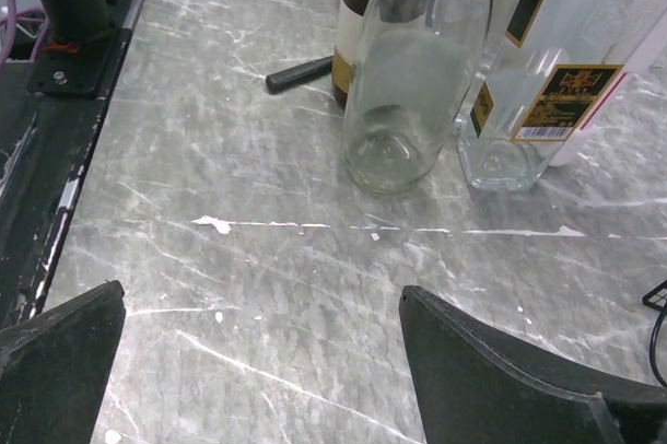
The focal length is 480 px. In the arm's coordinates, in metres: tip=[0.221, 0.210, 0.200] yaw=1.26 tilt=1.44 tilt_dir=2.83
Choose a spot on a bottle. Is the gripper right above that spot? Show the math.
Bottle: pixel (424, 24)
Spot straight below the gripper: (266, 425)
Error right in the image ≈ 0.105 m
Error up in the image ≈ 0.227 m
Image right, in the arm's axes = (cos(yaw), sin(yaw)) = (cos(1.26), sin(1.26)) = (0.306, 0.952)
Image up, in the arm's axes = (-sin(yaw), cos(yaw)) = (-0.952, 0.306)
Move = error right · image right + error up · image up = 0.105 · (0.306, 0.952) + 0.227 · (-0.952, 0.306) = (-0.184, 0.169) m
Target = tip + move = (0.221, 0.210) + (-0.184, 0.169) = (0.037, 0.379) m
Length of the move = √((-0.184)² + 0.169²) = 0.250 m
Lined up (within 0.02 m)? 0.250 ≥ 0.02, so no
